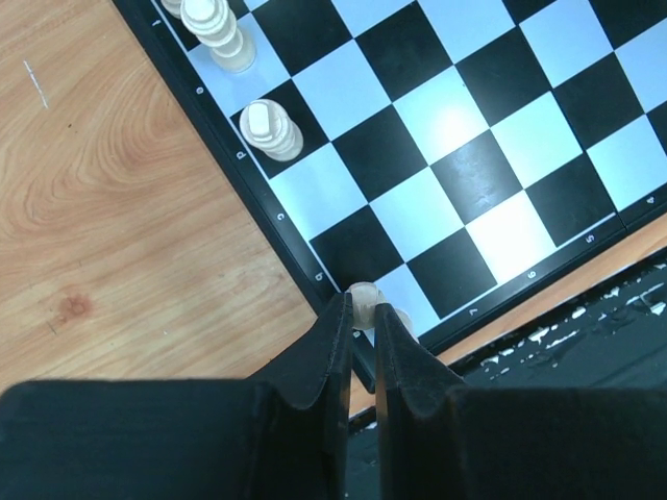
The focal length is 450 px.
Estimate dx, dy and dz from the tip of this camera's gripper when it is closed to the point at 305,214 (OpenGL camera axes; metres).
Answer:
(-0.022, 0.036, -0.052)

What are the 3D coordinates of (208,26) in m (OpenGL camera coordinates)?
(-0.041, 0.073, -0.151)

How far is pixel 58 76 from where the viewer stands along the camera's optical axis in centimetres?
21.3

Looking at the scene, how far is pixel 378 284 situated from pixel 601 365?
0.128 meters

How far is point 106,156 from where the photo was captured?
217 millimetres

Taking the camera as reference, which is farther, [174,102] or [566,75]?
[174,102]

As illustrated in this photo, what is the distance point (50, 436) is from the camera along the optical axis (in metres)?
0.033

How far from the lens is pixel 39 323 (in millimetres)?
226

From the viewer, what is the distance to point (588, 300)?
220mm

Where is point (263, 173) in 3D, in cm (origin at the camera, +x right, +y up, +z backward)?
(-3.0, 3.3, -20.0)

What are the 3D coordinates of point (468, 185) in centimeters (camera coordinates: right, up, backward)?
(6.1, 2.9, -19.8)

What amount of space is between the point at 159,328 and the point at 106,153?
86mm

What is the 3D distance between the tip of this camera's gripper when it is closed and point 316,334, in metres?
0.043

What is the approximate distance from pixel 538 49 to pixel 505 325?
13.0 cm

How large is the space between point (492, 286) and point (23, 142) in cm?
22.7

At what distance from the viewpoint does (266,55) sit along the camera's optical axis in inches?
7.63

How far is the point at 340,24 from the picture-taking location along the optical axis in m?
0.192

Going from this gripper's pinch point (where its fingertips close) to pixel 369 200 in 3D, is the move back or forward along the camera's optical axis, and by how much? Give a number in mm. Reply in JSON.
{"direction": "forward", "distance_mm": 51}

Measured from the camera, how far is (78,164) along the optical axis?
0.713 feet

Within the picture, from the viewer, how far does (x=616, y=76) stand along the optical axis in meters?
0.191

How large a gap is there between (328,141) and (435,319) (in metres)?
0.094

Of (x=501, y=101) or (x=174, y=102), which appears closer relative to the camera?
(x=501, y=101)

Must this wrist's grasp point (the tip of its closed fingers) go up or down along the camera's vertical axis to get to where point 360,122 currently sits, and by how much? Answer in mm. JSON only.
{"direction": "up", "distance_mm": 75}
